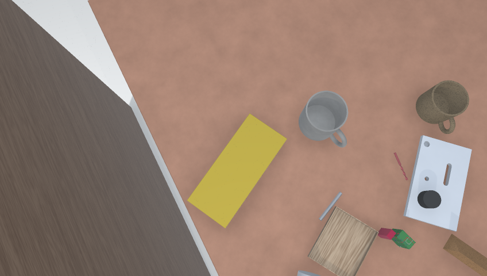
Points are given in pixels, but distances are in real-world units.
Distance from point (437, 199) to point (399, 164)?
10 centimeters.
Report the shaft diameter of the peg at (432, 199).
4 centimeters.
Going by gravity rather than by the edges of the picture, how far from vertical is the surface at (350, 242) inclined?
90 degrees.
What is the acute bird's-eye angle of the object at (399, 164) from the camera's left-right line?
70 degrees.
